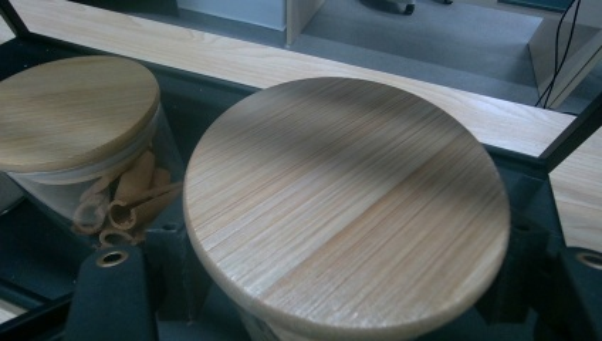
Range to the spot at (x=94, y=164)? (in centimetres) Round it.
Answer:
The spot at (x=94, y=164) appears at a camera distance of 9 centimetres.
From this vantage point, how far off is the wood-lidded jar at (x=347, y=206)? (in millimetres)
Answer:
The distance between the lens and the wood-lidded jar at (x=347, y=206) is 70 millimetres.
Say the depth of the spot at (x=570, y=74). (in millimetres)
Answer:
The camera sees the spot at (x=570, y=74) at a depth of 1130 millimetres.
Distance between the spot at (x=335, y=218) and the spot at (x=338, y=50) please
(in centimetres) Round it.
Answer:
The Euclidean distance from the spot at (x=335, y=218) to the spot at (x=338, y=50) measures 155 centimetres.
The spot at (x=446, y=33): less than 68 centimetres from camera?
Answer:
no
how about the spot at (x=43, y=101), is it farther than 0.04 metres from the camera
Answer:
yes
